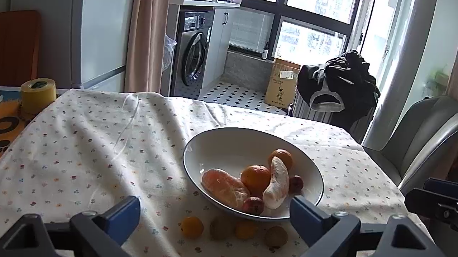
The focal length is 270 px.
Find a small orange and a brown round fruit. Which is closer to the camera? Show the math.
Small orange: at (192, 227), depth ≈ 28.5 cm
Brown round fruit: at (255, 177), depth ≈ 35.0 cm
Comparison: 28.5 < 35.0
Answer: small orange
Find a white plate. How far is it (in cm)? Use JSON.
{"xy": [229, 150], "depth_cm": 43.5}
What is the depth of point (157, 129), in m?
0.48
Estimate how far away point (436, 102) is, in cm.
94.8
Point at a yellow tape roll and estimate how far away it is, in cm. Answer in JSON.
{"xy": [38, 91], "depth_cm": 43.4}
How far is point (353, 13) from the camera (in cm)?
225.2
